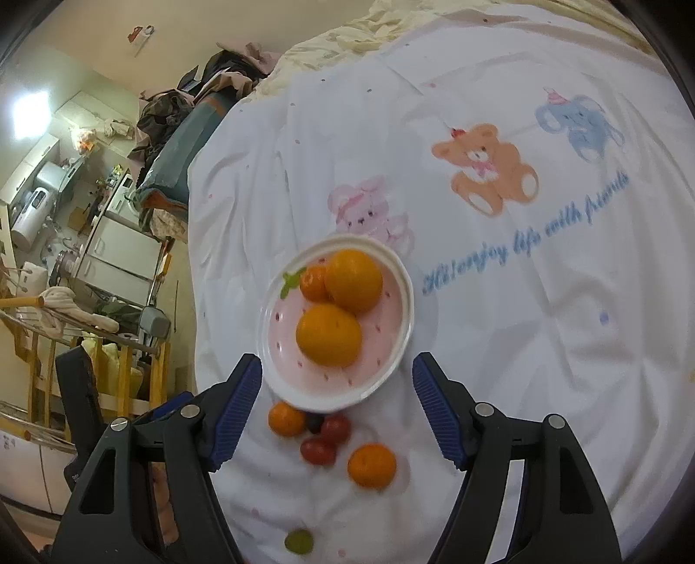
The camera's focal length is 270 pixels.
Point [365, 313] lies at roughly 28.6 centimeters from the camera.
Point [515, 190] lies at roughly 21.8 centimeters from the camera.
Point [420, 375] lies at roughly 10.5 centimeters from the camera.
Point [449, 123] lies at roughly 28.4 centimeters from the camera.
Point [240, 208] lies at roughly 47.0 centimeters from the camera.
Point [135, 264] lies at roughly 200.5 centimeters from the camera.
